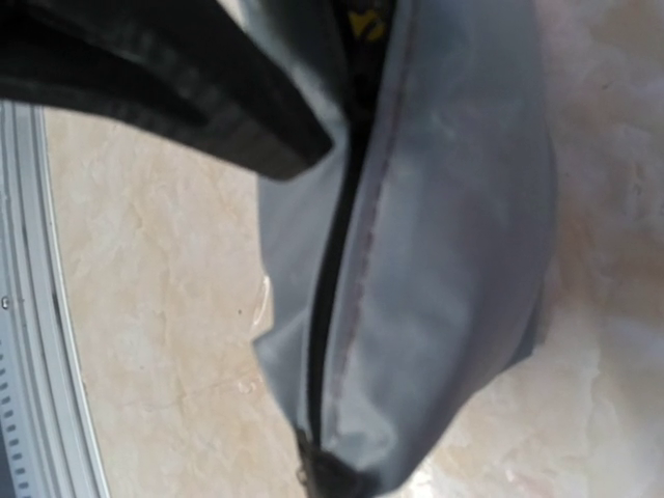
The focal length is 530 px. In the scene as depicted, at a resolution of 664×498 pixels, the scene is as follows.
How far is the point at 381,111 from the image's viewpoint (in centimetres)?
8.9

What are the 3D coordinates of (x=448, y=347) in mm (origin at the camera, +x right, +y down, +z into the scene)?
(20, 16, 87)

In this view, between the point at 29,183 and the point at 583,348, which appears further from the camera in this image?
the point at 29,183

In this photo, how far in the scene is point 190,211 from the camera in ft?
0.866

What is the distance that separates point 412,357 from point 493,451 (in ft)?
0.370

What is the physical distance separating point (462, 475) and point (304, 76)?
0.151 meters

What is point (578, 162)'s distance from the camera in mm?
167

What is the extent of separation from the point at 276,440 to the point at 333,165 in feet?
0.543

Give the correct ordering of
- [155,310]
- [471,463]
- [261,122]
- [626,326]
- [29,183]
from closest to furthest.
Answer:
[261,122]
[626,326]
[471,463]
[155,310]
[29,183]

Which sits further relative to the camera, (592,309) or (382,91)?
(592,309)

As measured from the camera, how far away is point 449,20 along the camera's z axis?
0.088 m

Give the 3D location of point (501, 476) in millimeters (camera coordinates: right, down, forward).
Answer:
(62, 81, 174)

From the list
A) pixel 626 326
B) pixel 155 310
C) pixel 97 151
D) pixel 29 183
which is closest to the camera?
pixel 626 326

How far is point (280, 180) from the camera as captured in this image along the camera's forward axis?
9.0cm

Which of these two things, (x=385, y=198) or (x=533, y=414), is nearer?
(x=385, y=198)

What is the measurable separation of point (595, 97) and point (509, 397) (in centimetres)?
10.7

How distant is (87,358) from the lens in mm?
308

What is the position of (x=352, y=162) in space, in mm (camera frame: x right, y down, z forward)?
(5, -16, 94)

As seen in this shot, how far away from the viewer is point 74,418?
0.313 meters

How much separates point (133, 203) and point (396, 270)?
23.8 centimetres

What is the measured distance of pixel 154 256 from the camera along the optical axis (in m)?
0.277

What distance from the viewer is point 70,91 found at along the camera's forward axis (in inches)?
3.02

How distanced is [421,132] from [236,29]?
3.7cm
